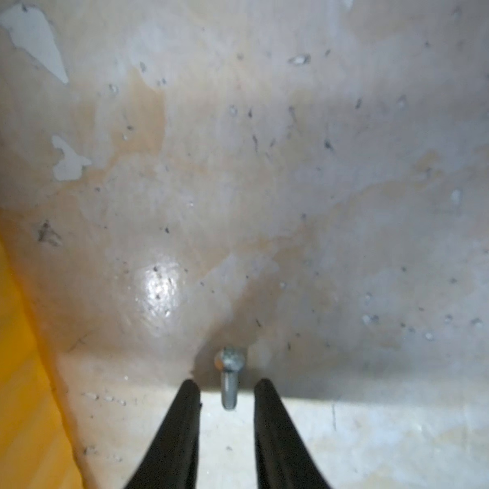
Prompt: to get to the screw, which way does the gripper go and how far on each axis
Response: 0.006 m right; 0.014 m up; 0.003 m forward

